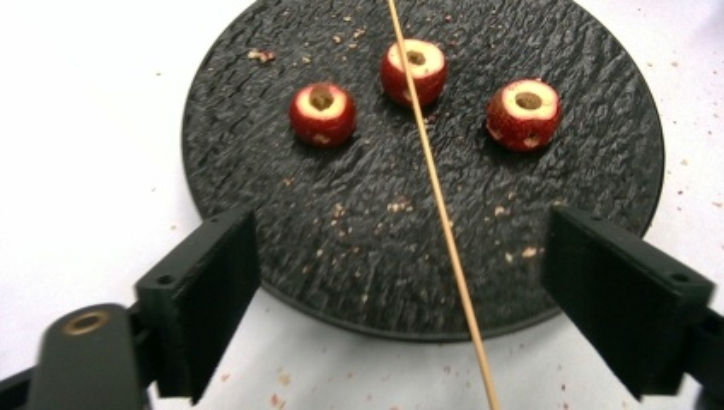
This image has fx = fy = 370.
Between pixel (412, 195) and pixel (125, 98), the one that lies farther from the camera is pixel (125, 98).
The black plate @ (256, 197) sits 15.3 centimeters from the camera.
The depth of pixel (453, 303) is 13.1 centimeters.
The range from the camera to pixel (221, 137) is 16.4 centimeters.
